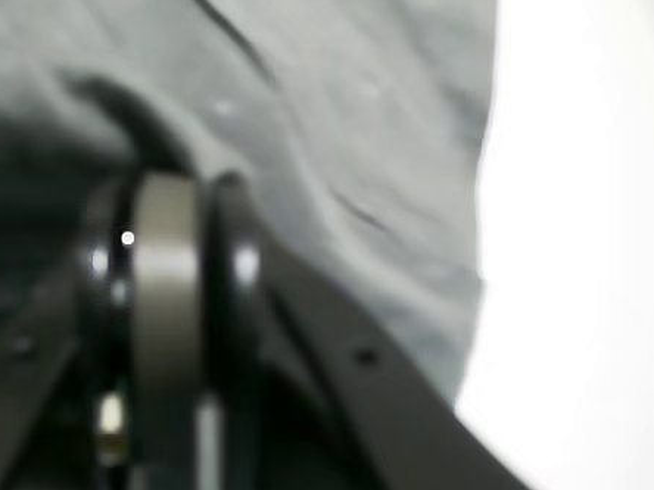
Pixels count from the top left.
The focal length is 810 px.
viewer distance to the point at (451, 112) = 10.0 in
the point at (33, 478) depth from viewpoint = 2.7 in
distance camera to the point at (532, 43) = 11.7 in
lens-to-point at (451, 486) distance = 2.7 in
